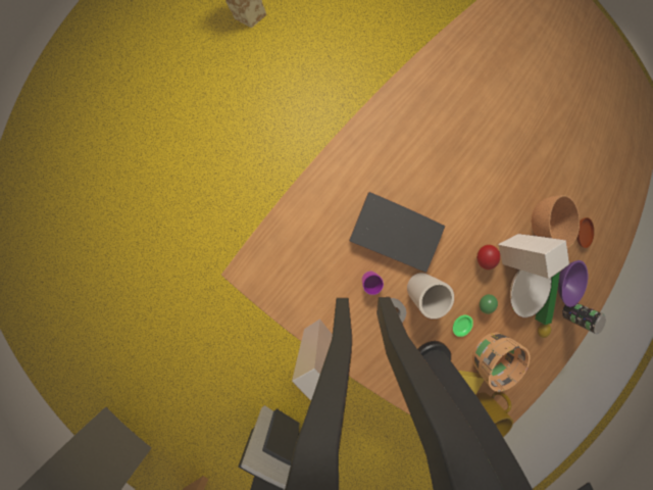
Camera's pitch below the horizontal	84 degrees
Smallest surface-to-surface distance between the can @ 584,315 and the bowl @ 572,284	1.8 cm
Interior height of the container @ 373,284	3.3 cm
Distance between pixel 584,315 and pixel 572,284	9.3 cm
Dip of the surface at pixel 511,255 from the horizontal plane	90 degrees
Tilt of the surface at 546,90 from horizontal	0 degrees
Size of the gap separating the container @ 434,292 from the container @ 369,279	5.5 cm
